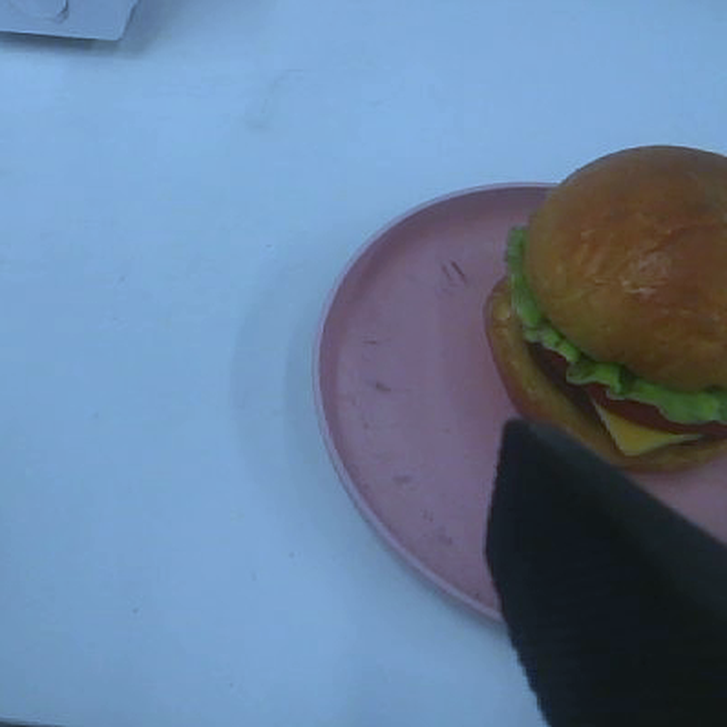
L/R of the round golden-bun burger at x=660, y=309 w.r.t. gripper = right
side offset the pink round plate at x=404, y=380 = 78 mm to the right
